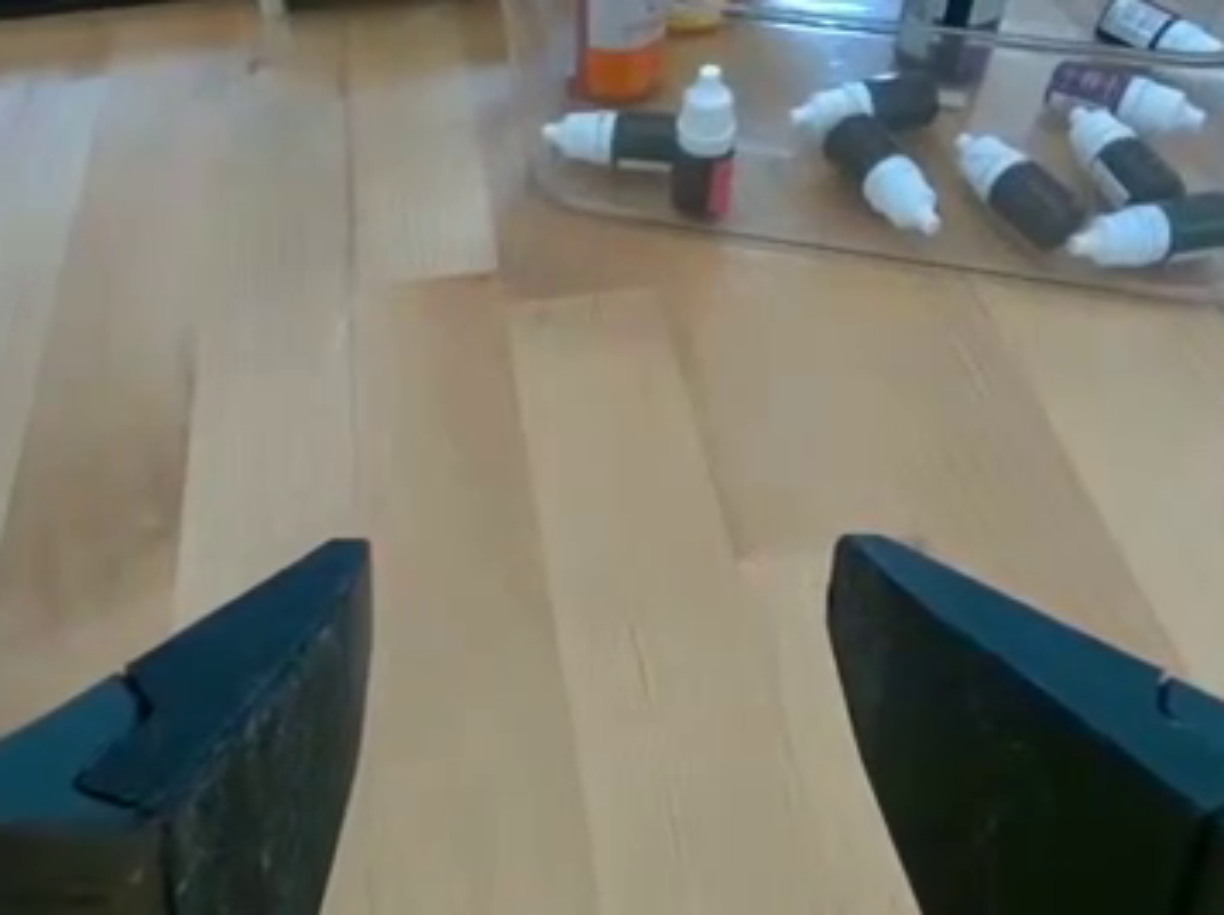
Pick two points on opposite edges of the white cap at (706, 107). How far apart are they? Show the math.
True span: about 2.7 cm
Endpoints: (706, 66), (706, 155)
Span in pixels = 155 - 66 = 89 px
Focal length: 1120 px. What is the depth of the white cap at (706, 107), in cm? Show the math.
Distance from the camera = focal length * true span / span in pixels = 1120 * 2.7 / 89 = 34.0 cm
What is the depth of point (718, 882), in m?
0.23
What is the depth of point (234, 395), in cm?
32.0
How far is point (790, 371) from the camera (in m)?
0.32
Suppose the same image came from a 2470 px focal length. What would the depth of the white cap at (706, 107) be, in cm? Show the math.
Distance from the camera = focal length * true span / span in pixels = 2470 * 2.7 / 89 = 74.9 cm
